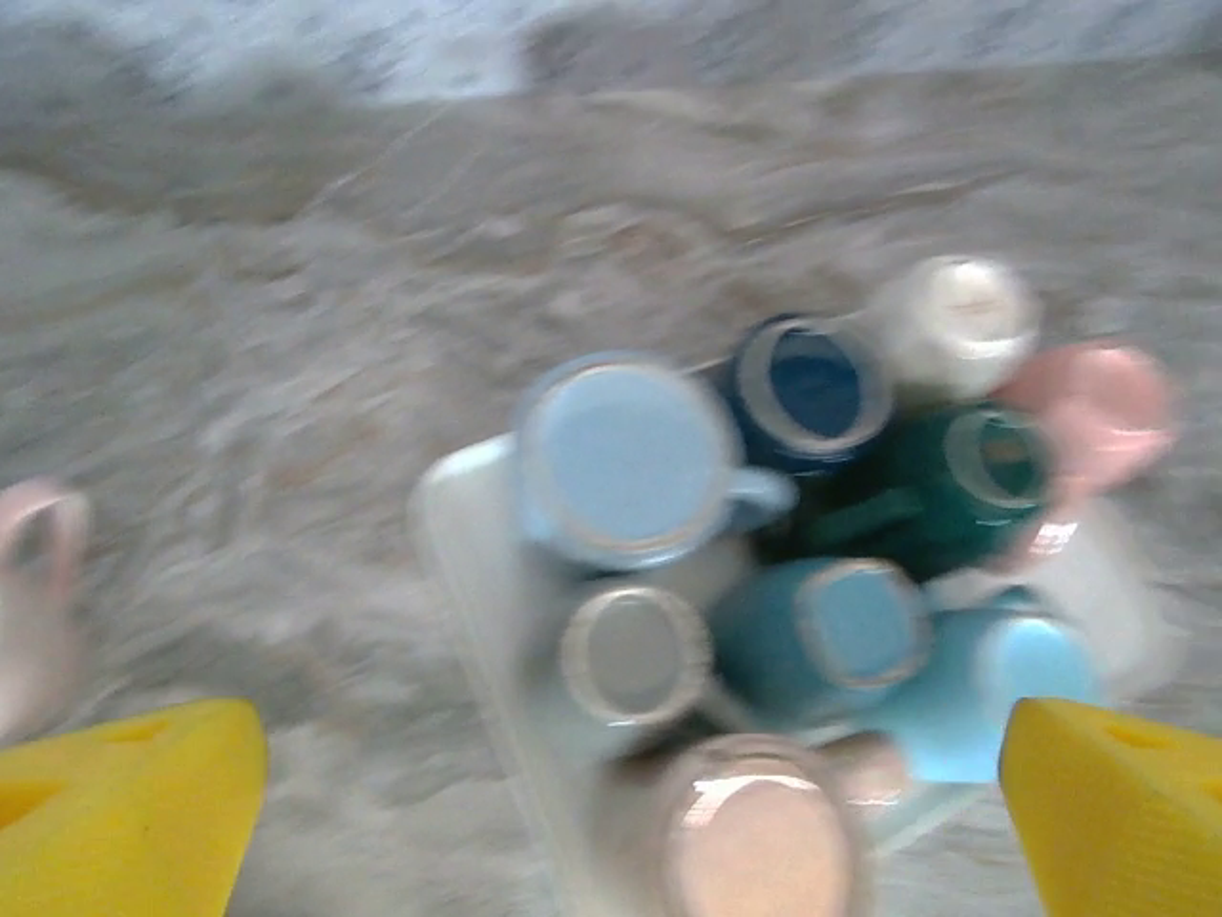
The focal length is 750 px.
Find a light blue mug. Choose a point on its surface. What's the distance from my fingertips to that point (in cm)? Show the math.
Where the fingertips would meet: at (630, 741), depth ≈ 9.3 cm
Light blue mug: at (631, 472), depth ≈ 32.9 cm
Forward = object depth - fingertip depth = 32.9 - 9.3 = 23.6 cm
Right of the fingertips ≈ 0.3 cm
Down from the fingertips ≈ -2.9 cm
Straight-line distance = √(forward² + right² + down²) = √(23.6² + 0.3² + (-2.9)²) = 23.8 cm
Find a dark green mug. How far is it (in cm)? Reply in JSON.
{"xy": [951, 486], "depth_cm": 33.0}
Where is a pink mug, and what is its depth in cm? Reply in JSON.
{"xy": [1100, 396], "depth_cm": 36.0}
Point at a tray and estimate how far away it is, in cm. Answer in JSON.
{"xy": [499, 581], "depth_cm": 38.7}
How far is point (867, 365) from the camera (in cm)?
37.1
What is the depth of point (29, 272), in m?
0.402
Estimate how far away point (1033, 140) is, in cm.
58.3
